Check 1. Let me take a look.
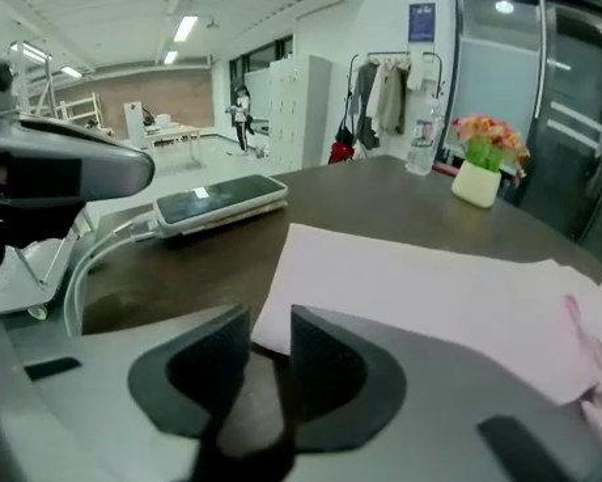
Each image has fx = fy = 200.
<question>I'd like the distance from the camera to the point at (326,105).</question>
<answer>250 centimeters</answer>
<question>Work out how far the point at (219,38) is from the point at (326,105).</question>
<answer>367 centimeters</answer>
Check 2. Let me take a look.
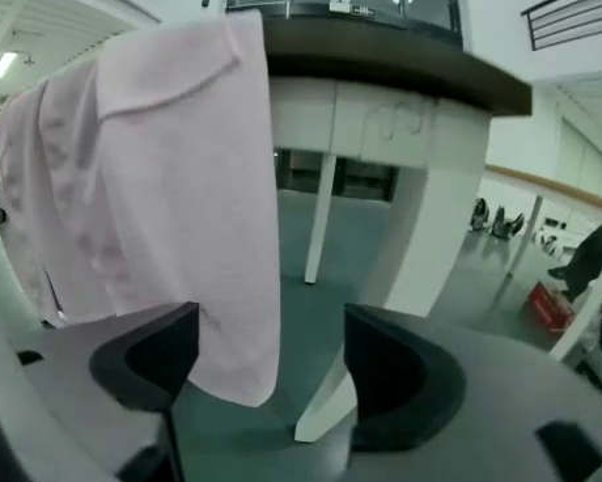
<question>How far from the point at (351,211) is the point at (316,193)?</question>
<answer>70 centimeters</answer>
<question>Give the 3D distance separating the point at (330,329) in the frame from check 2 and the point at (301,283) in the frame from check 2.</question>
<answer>35 centimeters</answer>
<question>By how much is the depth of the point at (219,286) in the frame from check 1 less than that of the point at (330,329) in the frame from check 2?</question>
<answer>88 centimeters</answer>
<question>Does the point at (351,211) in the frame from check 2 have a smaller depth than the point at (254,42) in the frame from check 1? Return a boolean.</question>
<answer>true</answer>
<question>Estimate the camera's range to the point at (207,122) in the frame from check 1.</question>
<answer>563 centimeters</answer>
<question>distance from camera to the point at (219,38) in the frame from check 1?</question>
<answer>298 centimeters</answer>
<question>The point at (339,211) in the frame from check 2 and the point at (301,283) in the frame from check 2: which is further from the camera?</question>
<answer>the point at (339,211) in the frame from check 2</answer>
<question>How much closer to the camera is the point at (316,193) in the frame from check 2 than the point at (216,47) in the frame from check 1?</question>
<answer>78 centimeters</answer>
